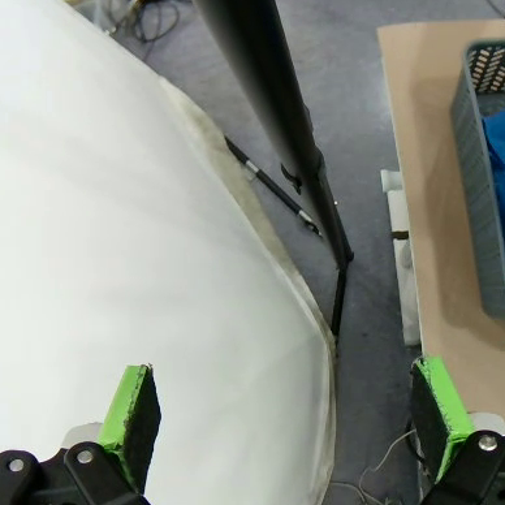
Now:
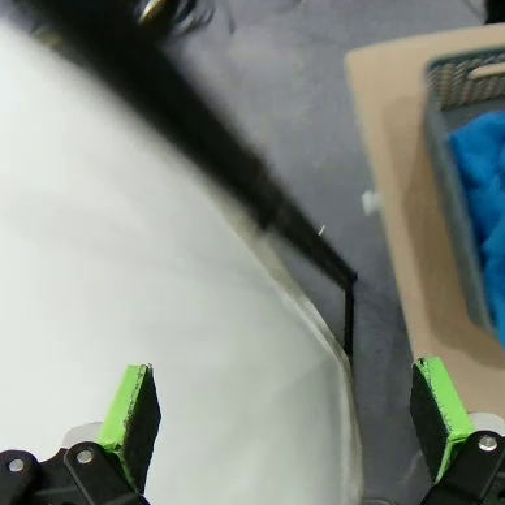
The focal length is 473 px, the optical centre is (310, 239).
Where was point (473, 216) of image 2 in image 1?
[500, 201]
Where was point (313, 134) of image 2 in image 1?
[320, 112]
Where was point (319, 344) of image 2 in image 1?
[307, 320]
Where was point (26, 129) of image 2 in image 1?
[39, 68]
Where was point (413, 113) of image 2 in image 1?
[442, 95]
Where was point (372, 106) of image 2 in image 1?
[402, 82]
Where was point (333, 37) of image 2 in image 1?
[351, 17]
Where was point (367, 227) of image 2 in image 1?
[370, 208]
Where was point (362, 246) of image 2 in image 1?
[358, 229]
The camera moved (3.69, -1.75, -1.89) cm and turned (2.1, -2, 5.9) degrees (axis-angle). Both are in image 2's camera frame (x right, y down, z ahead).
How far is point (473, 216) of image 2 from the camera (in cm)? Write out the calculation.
In image 1: (500, 201)
Lens distortion: too large to triangulate
Estimated depth ≈ 48.3 cm
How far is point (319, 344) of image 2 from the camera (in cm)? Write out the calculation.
In image 1: (307, 320)
Lens distortion: small
Corrected for the turn = (307, 320) rotated by (-2.1, 2, -5.9) degrees = (333, 337)
Disparity in x = 333 - 319 = 14 px
Pixels from centre = 333 - 310 = 23 px
Depth = (focal length · move right - pixels from centre · move ahead) / disparity = (473 · 3.69 - 23 · (-1.89)) / 14 = (1745.37 - (-43.47)) / 14 = 1788.84 / 14 = 127.8 cm
